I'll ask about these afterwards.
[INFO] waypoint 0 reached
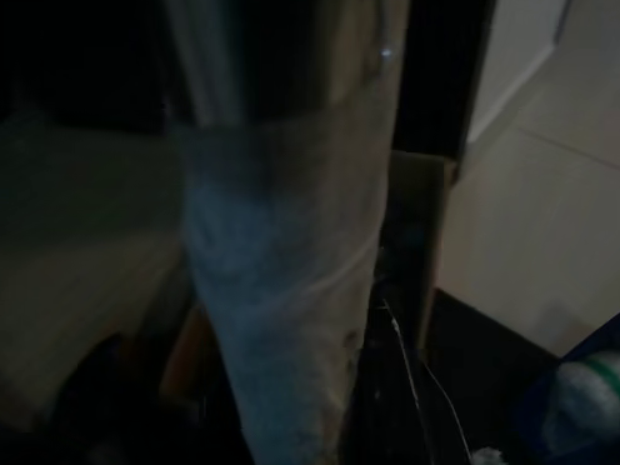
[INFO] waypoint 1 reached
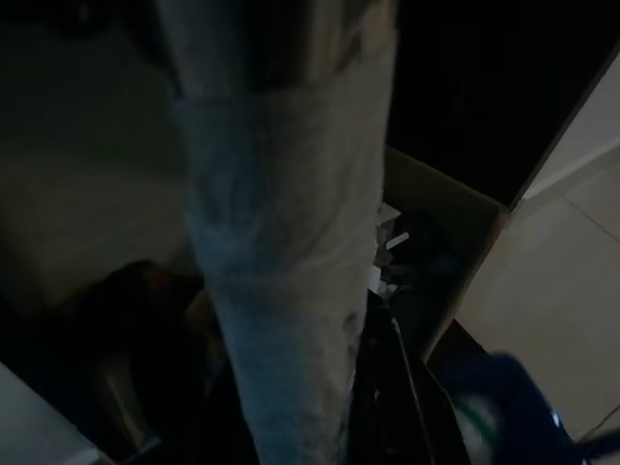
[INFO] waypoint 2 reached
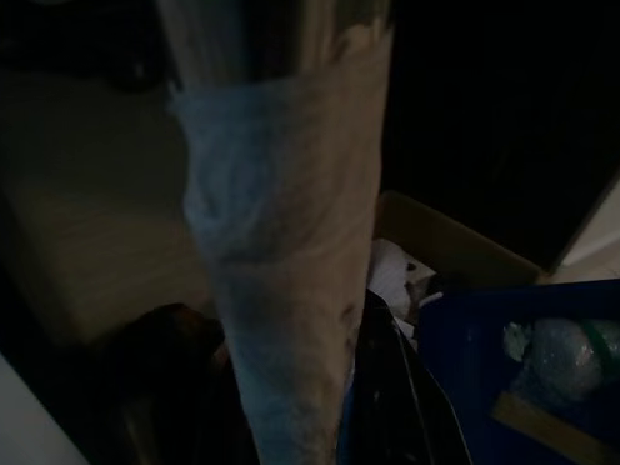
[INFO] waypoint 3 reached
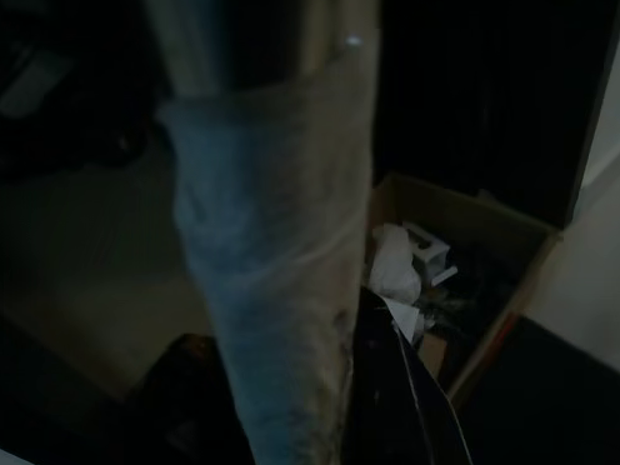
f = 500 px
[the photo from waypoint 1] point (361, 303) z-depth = 57 millimetres.
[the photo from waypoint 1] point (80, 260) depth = 799 millimetres.
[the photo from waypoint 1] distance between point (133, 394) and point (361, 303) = 732 millimetres.
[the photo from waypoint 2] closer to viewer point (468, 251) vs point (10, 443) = Point (10, 443).
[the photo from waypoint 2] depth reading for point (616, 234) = 894 millimetres.
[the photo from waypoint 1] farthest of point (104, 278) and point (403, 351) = Point (104, 278).
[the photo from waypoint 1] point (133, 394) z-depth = 703 millimetres.
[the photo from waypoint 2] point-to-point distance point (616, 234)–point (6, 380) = 936 millimetres.
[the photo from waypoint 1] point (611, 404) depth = 770 millimetres.
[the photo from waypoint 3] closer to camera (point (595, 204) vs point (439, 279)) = Point (439, 279).
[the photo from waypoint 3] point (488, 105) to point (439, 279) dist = 287 millimetres.
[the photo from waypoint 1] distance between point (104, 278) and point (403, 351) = 792 millimetres.
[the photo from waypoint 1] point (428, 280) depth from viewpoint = 798 millimetres.
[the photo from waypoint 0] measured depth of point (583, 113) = 931 millimetres.
